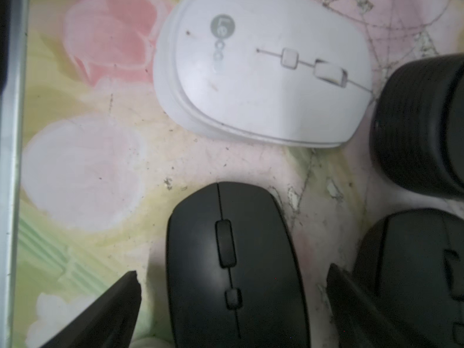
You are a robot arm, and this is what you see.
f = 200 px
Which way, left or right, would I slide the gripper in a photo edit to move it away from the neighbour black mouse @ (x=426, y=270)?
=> Left.
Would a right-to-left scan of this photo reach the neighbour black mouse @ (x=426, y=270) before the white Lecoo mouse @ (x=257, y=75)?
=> Yes.
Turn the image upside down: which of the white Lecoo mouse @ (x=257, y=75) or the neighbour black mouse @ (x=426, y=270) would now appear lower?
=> The white Lecoo mouse.
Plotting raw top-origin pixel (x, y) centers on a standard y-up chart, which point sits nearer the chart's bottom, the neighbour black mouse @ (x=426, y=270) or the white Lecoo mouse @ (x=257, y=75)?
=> The white Lecoo mouse.
